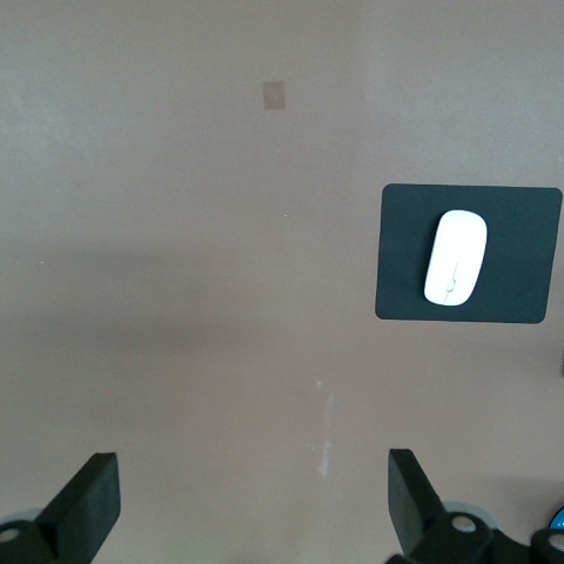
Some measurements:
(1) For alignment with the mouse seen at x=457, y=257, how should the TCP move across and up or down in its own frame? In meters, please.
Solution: right 0.209 / up 0.064
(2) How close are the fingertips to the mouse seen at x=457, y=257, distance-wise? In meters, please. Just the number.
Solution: 0.427
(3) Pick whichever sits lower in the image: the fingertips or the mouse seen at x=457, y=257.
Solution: the fingertips
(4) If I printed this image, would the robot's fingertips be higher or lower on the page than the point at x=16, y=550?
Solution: higher
